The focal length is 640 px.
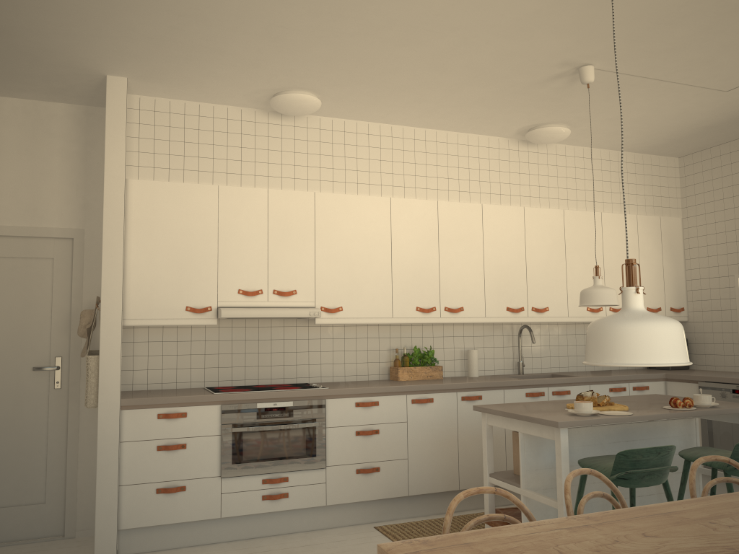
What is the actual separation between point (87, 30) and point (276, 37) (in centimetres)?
98

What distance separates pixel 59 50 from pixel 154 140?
0.84 metres

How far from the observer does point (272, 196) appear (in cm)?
452

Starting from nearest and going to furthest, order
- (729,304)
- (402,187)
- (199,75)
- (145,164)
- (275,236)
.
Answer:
1. (199,75)
2. (145,164)
3. (275,236)
4. (402,187)
5. (729,304)

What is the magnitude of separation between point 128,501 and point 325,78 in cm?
283

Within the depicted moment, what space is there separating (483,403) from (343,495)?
1229mm

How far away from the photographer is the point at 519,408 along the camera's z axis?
3.62m

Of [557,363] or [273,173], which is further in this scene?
[557,363]

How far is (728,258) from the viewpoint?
5.49 metres

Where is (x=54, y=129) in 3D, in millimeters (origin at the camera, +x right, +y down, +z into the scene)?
(-2141, -971, 4350)

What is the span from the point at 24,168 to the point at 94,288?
0.92 m

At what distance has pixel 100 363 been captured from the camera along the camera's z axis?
3.76m

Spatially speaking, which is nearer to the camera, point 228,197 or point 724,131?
point 228,197

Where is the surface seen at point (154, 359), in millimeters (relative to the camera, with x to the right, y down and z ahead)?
(-1497, 607, 4446)

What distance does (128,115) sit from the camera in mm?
4223

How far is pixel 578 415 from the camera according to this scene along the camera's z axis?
3.28 metres

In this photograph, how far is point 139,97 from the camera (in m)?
4.26

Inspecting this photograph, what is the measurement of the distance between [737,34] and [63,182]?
4229 millimetres

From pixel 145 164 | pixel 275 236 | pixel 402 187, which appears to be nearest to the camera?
pixel 145 164

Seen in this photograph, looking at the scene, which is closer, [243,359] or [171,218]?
[171,218]

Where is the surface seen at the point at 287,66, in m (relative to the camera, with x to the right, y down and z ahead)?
(-0.49, -1.23, 3.84)

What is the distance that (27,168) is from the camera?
14.0 ft

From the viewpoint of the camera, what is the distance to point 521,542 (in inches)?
65.0
